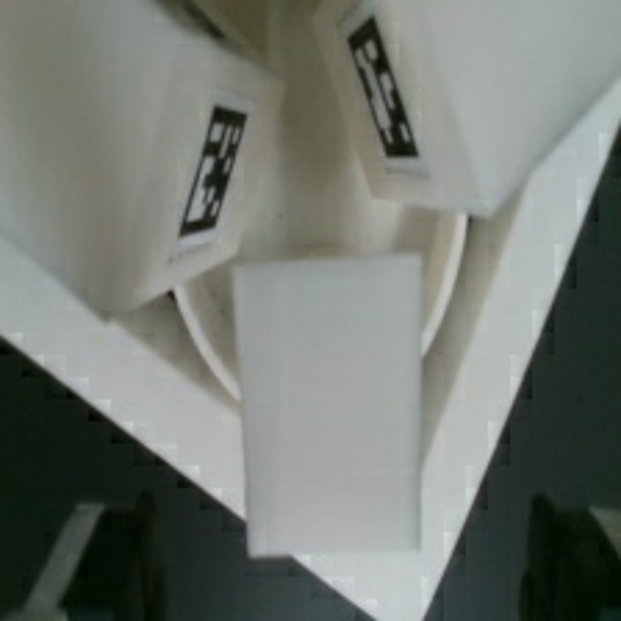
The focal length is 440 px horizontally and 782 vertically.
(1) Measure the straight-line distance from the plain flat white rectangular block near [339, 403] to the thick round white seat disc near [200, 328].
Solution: about 0.074 m
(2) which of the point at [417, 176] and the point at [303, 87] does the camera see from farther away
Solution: the point at [303, 87]
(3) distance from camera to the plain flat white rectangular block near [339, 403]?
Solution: about 0.083 m
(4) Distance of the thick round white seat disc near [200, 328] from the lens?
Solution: about 0.144 m
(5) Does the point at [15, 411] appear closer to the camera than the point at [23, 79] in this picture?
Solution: no
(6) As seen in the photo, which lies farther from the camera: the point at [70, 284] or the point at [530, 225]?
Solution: the point at [530, 225]
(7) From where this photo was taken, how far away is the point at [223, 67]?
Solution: about 0.094 m
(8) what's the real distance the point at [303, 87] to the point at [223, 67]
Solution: about 0.065 m
